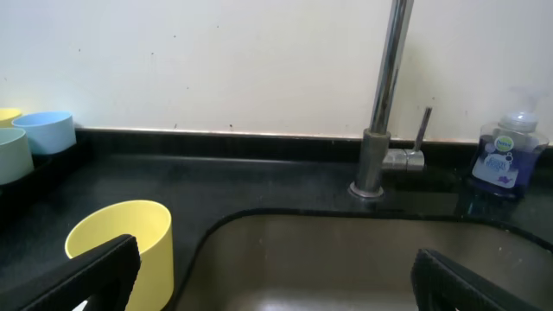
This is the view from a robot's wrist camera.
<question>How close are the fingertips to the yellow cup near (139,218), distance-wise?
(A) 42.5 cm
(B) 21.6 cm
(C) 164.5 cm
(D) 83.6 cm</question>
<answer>B</answer>
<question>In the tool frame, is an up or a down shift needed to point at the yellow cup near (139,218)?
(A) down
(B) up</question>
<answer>A</answer>
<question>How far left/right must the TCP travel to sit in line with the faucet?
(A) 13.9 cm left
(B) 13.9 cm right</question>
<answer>B</answer>
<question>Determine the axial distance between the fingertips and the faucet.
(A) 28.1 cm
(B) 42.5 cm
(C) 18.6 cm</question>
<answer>A</answer>
